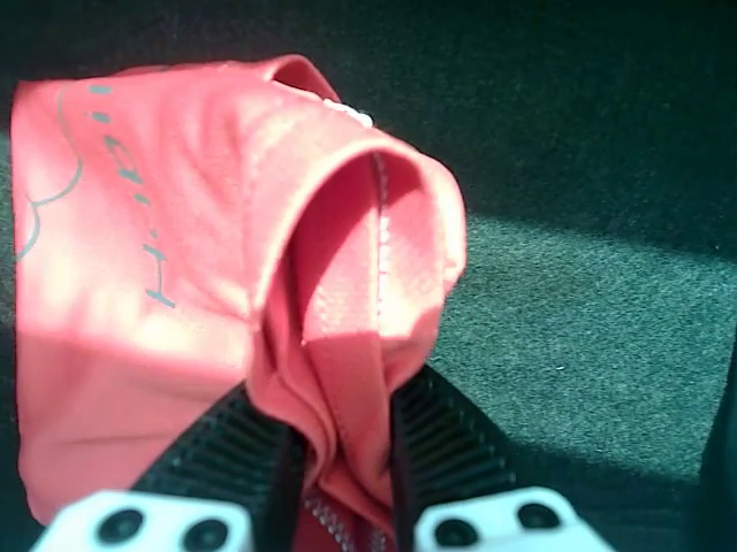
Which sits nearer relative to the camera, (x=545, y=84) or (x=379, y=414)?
(x=379, y=414)

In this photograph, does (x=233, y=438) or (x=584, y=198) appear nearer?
(x=233, y=438)

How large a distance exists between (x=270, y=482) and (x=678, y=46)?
187mm

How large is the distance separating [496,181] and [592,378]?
0.264 feet

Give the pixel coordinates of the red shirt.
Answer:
[173,229]

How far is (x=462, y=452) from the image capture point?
91 millimetres

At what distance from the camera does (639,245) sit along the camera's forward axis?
0.609 ft

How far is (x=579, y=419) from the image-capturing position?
0.638 ft

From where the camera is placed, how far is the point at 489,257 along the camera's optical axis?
0.622 ft

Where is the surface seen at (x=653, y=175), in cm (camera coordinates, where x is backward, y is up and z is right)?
(-18.2, 3.2, 10.0)

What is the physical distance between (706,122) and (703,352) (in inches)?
3.18

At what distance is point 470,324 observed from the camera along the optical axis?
0.193 meters

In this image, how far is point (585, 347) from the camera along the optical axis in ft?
0.627

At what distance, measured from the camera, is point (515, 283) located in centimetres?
19.0

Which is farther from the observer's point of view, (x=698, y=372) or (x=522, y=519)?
(x=698, y=372)

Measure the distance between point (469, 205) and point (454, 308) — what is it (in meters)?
0.038

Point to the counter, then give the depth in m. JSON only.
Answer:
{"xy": [575, 298], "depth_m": 0.189}

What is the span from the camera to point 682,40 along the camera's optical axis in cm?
17.6

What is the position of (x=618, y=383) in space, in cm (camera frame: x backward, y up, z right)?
(-19.2, -4.3, 9.3)
